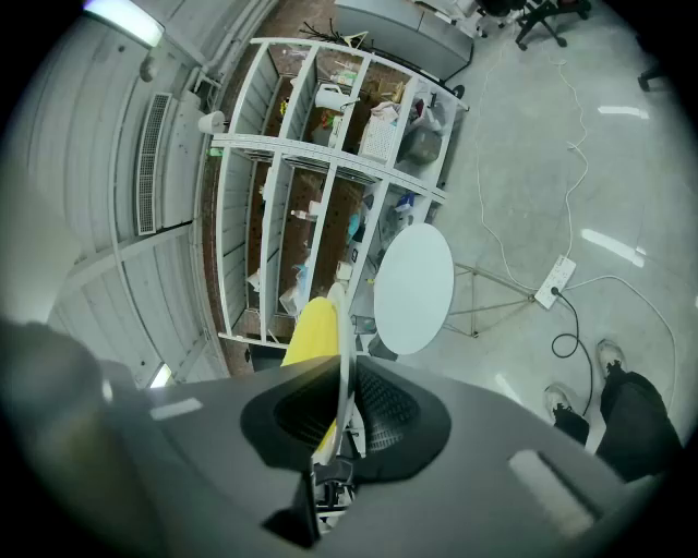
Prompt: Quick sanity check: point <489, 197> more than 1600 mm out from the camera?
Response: Nope

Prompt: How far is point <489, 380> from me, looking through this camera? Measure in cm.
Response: I'd say 63.1 cm.

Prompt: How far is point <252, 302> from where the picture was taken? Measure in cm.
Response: Depth: 209.6 cm.

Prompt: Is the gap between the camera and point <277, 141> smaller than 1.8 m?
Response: Yep

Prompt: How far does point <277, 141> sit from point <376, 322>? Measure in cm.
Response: ~135.8 cm

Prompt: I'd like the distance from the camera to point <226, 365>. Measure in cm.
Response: I'd estimate 262.1 cm.

